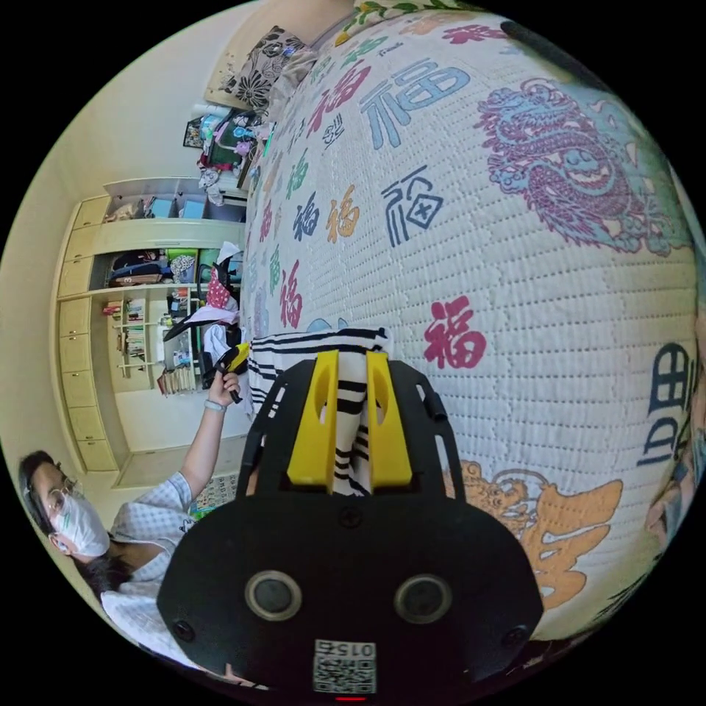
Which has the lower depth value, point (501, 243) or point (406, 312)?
point (501, 243)
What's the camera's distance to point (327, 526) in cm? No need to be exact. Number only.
4
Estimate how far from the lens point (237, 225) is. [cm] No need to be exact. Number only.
228
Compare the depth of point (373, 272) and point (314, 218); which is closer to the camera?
point (373, 272)
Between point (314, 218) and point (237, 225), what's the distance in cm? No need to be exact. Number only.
298
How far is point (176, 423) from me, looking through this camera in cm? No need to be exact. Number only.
240
